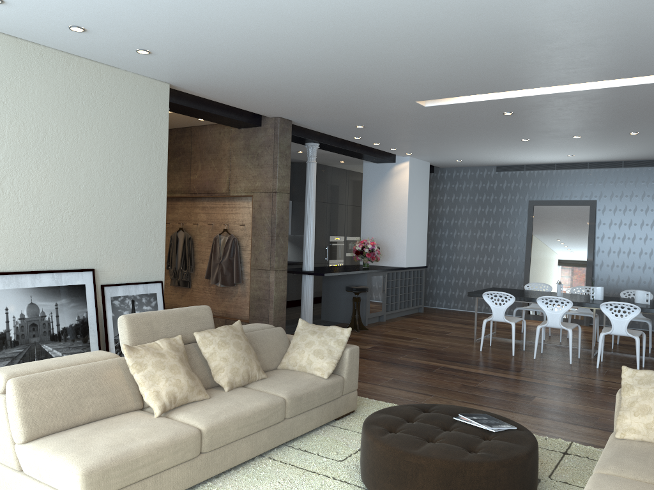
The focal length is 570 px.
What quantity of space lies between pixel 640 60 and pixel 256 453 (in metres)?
4.21

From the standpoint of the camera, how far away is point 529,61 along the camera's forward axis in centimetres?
467

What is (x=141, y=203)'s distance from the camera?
5529 millimetres

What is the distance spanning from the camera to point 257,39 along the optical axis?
4343 mm

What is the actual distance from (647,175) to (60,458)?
1021cm

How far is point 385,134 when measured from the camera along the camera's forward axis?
8.25 m

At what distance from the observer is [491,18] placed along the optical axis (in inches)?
149

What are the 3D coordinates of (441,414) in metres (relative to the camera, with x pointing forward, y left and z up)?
(3.71, -0.75, -1.11)

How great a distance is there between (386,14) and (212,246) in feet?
16.0

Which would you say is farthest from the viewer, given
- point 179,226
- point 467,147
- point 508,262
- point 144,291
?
point 508,262

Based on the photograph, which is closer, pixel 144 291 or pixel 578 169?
pixel 144 291

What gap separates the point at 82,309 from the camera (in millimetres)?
4967

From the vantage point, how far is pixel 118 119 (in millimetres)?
5279

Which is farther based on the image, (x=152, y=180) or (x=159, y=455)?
(x=152, y=180)

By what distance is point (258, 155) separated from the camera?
7.44m

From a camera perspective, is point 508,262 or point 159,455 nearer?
point 159,455

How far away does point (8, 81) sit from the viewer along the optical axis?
4441 mm

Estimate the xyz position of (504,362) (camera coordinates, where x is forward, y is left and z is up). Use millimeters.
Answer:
(6986, -2194, -1453)

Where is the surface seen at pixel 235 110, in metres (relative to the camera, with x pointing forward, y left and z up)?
(6.99, 1.13, 1.66)

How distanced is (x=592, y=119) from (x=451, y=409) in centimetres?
461

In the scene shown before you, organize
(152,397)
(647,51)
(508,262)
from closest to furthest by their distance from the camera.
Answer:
1. (152,397)
2. (647,51)
3. (508,262)

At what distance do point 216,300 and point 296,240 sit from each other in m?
4.11

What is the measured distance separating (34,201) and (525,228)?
9003mm
